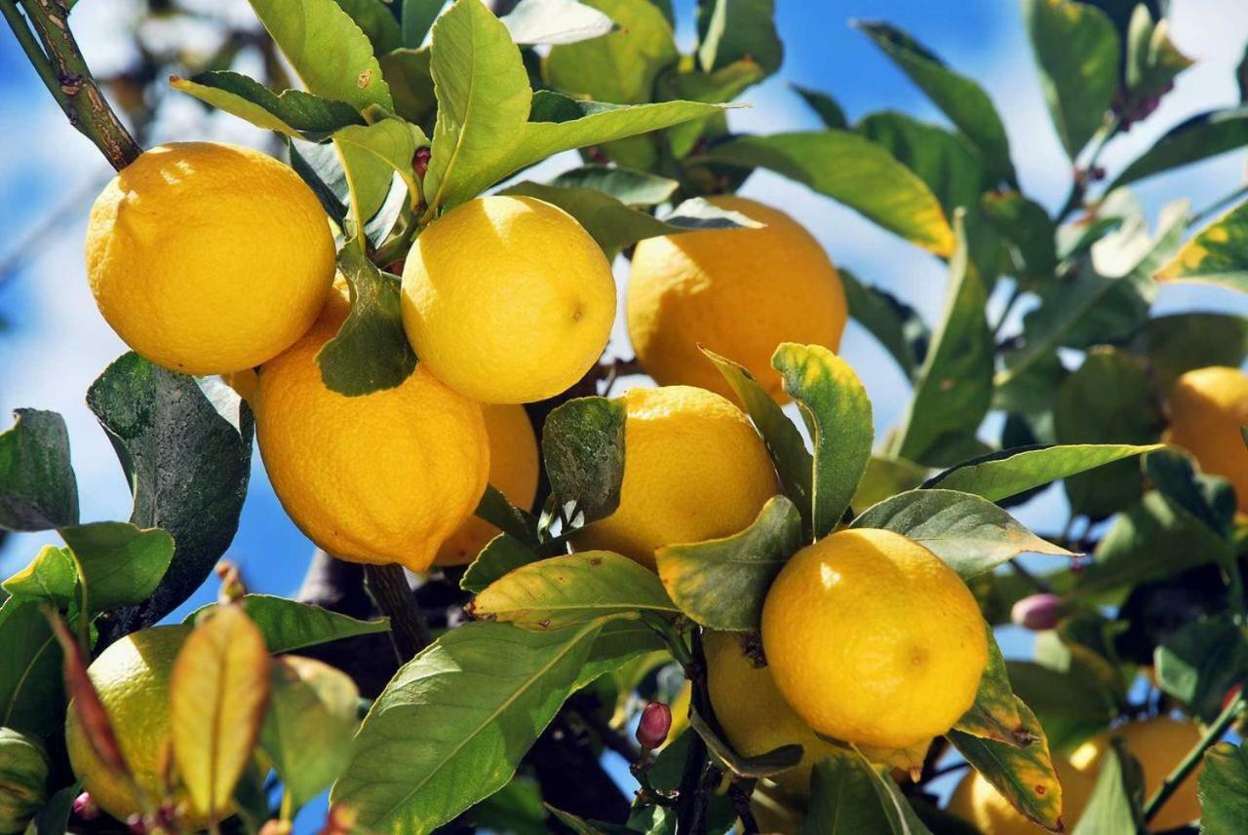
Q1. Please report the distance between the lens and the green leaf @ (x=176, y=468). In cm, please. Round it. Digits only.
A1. 62

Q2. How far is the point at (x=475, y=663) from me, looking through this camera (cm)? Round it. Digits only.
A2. 58

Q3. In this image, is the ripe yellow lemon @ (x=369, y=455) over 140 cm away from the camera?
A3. nope

